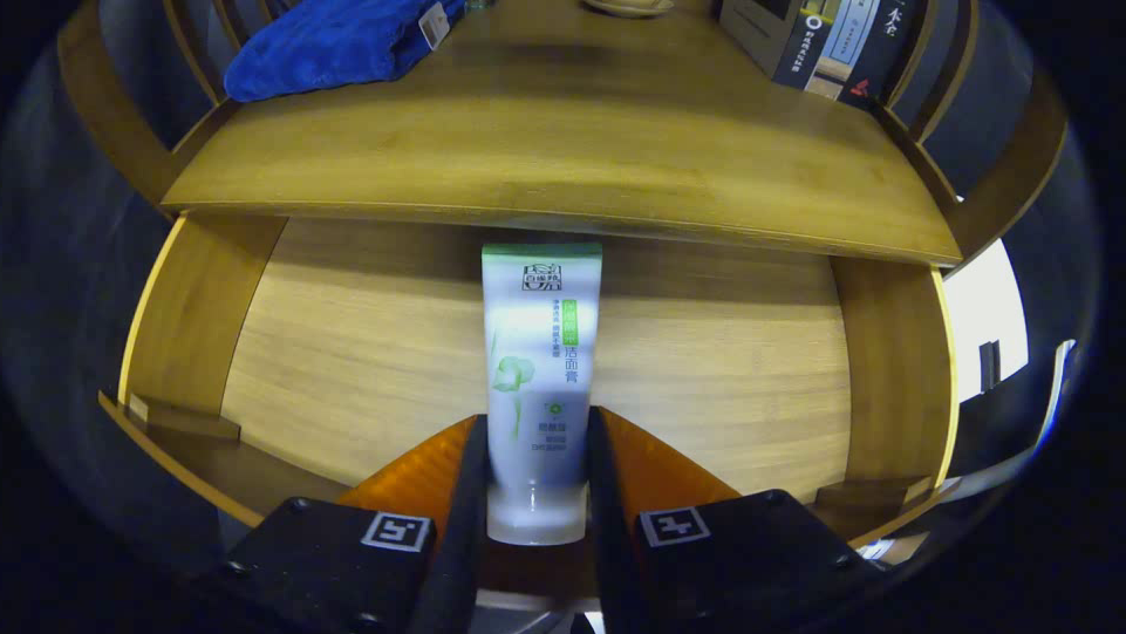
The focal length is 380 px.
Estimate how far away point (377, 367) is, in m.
0.249
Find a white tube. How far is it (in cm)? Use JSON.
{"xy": [540, 278], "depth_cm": 12.6}
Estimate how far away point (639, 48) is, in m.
0.240
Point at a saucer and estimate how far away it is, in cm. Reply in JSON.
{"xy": [613, 8], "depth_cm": 26.9}
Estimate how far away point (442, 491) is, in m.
0.083
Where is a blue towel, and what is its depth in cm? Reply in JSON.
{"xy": [342, 40], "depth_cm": 17.5}
